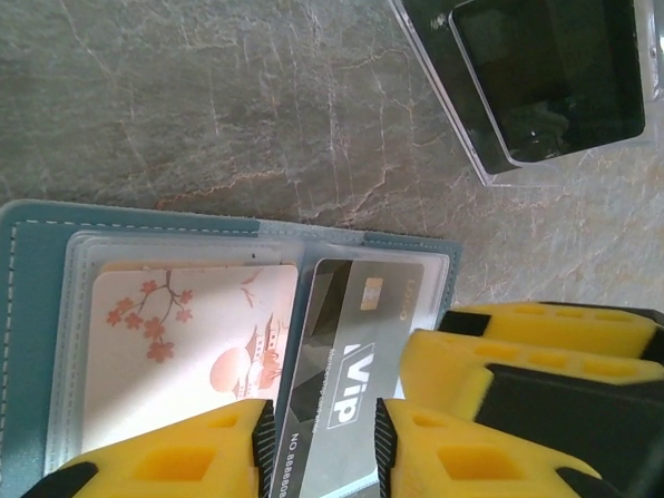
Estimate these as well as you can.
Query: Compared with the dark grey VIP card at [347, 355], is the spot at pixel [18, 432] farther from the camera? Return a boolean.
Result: False
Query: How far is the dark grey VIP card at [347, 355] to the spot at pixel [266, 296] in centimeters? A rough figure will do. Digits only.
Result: 4
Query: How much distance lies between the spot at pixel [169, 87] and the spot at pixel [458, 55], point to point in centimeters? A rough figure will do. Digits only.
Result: 9
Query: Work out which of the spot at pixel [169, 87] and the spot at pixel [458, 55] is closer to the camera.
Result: spot at pixel [169, 87]
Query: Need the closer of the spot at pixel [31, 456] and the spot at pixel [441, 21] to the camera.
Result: spot at pixel [31, 456]
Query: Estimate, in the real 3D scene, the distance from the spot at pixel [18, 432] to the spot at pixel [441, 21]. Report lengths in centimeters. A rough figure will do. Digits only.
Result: 15
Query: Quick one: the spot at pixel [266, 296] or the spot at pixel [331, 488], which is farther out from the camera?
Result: spot at pixel [331, 488]
